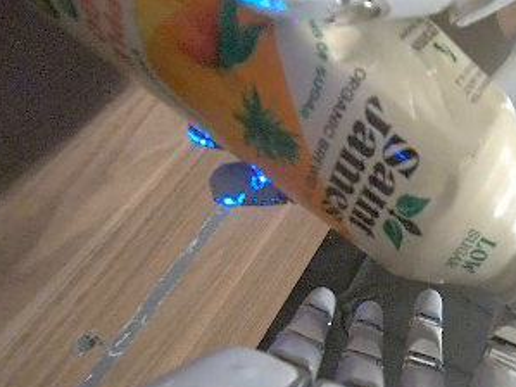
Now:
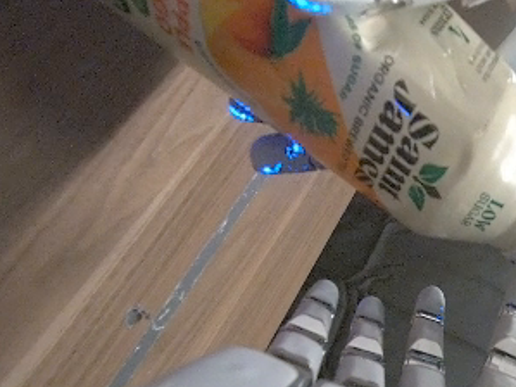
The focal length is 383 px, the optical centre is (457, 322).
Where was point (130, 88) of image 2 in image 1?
[81, 100]
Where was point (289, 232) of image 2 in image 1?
[268, 251]
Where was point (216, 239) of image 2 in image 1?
[185, 259]
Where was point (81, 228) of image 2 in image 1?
[20, 250]
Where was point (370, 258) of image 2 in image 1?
[355, 277]
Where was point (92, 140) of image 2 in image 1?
[33, 155]
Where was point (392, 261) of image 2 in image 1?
[378, 281]
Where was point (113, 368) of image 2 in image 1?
out of view
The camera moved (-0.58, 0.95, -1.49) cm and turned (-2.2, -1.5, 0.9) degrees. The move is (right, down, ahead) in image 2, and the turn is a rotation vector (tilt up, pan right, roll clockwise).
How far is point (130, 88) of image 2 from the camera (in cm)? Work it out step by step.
Same point in image 1: (81, 100)
Lens distortion: small, but non-square pixels can throw off triangulation
Depth by eye ≈ 18.8 cm
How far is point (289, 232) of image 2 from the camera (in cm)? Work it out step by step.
Same point in image 1: (268, 251)
Lens distortion: small, but non-square pixels can throw off triangulation
Depth by eye ≈ 44.9 cm
